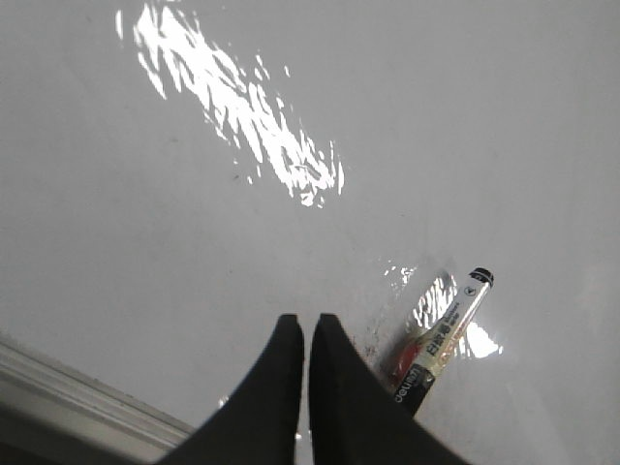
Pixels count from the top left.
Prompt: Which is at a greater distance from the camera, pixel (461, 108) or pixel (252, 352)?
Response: Pixel (461, 108) is deeper.

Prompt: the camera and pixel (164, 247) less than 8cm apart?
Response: no

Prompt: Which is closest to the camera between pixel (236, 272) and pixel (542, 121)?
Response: Pixel (236, 272) is in front.

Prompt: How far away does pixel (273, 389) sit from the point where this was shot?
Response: Around 7.9cm.

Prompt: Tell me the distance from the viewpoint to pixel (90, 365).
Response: Roughly 16.3cm.

